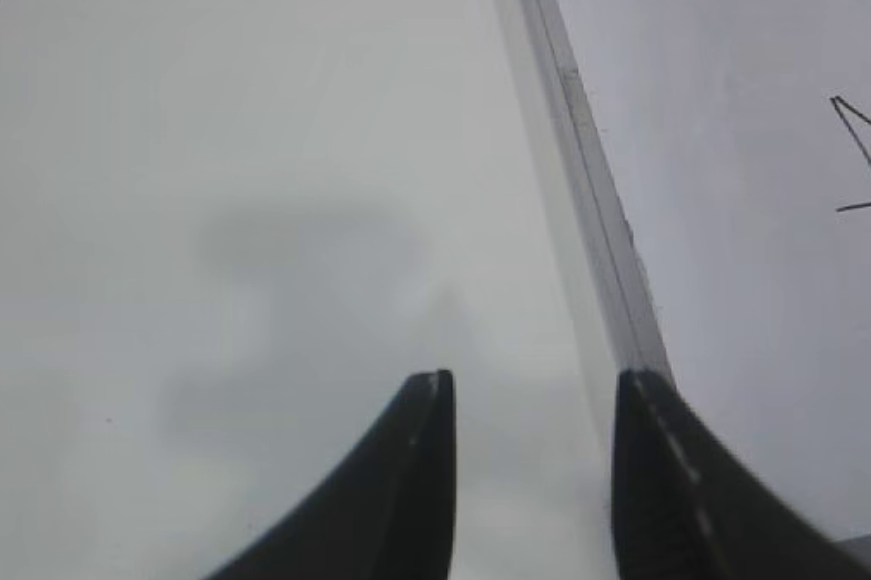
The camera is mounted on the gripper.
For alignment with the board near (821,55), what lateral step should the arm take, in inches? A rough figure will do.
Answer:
Right by 6 inches.
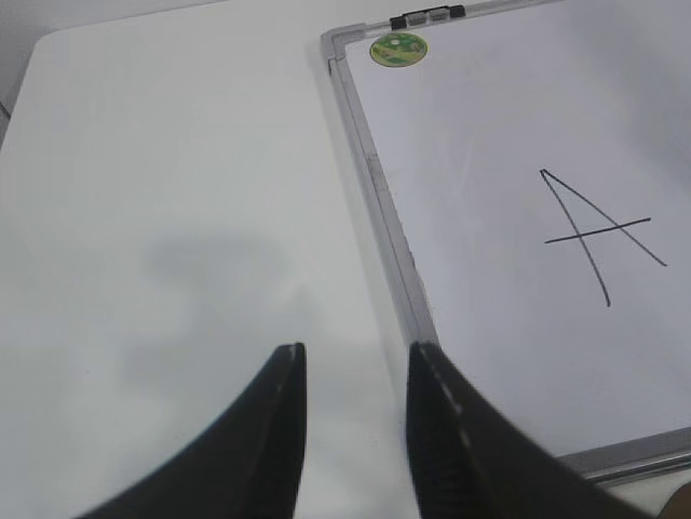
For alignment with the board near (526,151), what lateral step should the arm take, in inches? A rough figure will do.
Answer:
Right by 6 inches.
